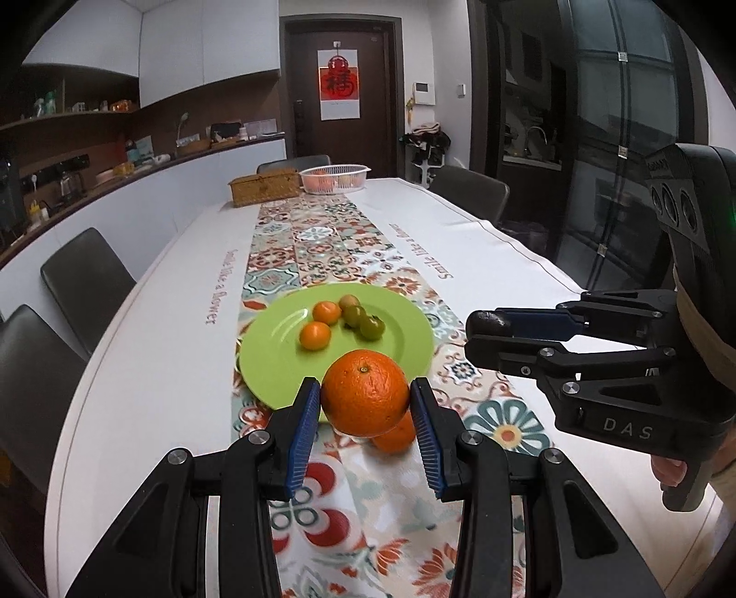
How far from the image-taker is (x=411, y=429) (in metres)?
0.208

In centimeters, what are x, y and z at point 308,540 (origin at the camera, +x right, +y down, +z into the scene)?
(-4.2, 16.9, 15.7)

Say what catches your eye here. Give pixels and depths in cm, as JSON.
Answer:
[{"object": "white basket", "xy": [335, 177], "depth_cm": 87.6}, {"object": "green plate", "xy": [276, 364], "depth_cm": 29.4}, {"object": "wicker box", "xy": [265, 186], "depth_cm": 88.5}]

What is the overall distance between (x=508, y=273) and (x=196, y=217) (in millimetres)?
1020

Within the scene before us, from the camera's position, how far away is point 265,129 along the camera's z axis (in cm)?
164.4

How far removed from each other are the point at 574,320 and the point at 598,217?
1372 mm

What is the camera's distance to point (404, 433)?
20.5cm

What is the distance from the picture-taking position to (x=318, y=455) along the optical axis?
21.8cm

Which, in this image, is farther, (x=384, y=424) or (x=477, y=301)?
(x=477, y=301)

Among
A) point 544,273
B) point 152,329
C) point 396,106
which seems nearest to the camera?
point 152,329

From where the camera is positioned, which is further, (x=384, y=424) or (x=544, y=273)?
(x=544, y=273)

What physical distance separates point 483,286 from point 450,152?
195.1cm

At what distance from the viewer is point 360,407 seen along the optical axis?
0.107 metres

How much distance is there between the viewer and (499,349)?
5.02 inches

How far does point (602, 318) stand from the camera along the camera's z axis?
0.116m

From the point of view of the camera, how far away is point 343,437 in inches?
9.16

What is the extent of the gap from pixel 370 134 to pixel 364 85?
0.462 meters

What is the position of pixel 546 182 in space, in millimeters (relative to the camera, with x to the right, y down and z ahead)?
(1575, -1124, 1893)
